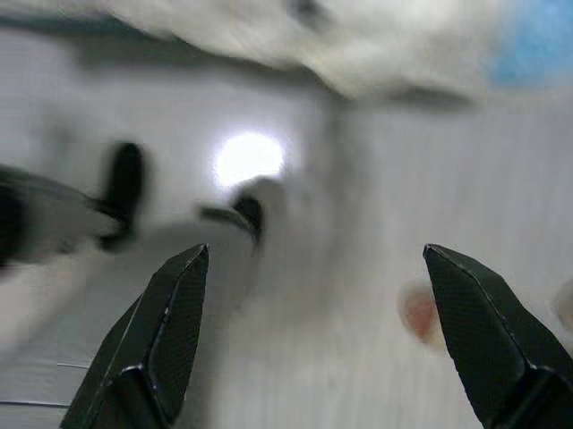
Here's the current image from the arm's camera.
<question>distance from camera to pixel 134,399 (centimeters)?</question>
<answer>6.9 centimeters</answer>
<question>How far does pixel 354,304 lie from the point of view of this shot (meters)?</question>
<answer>0.655 meters</answer>
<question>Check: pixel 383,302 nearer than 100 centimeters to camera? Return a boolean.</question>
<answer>true</answer>
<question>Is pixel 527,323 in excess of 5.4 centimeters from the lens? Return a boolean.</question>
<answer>true</answer>
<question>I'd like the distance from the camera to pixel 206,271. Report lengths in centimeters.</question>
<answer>11.1 centimeters</answer>
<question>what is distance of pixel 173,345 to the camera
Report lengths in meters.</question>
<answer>0.080 meters</answer>
